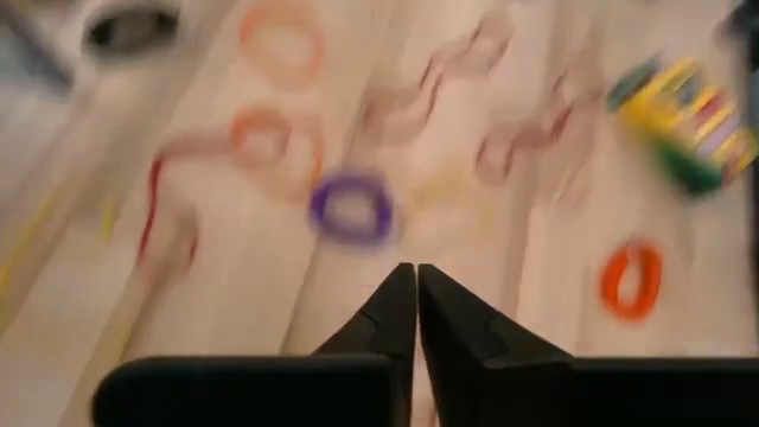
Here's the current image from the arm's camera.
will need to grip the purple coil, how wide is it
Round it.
about 5 cm
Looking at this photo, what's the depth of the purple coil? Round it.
about 25 cm
